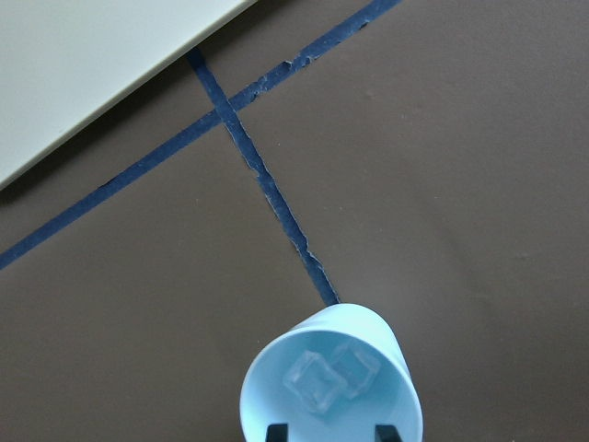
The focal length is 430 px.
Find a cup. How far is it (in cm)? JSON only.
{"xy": [351, 372], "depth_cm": 24.4}
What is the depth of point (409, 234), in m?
0.248
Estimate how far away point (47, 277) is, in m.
0.300
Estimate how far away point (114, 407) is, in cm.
29.3
